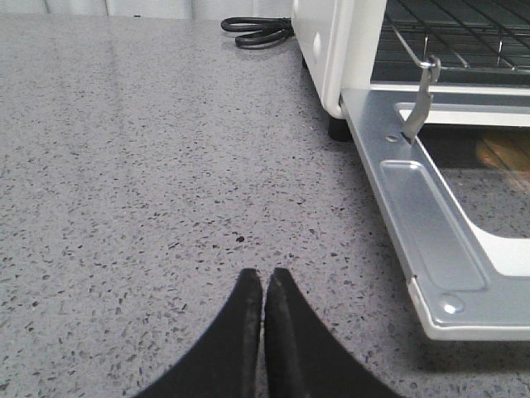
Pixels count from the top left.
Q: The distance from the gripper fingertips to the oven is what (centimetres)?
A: 13.2
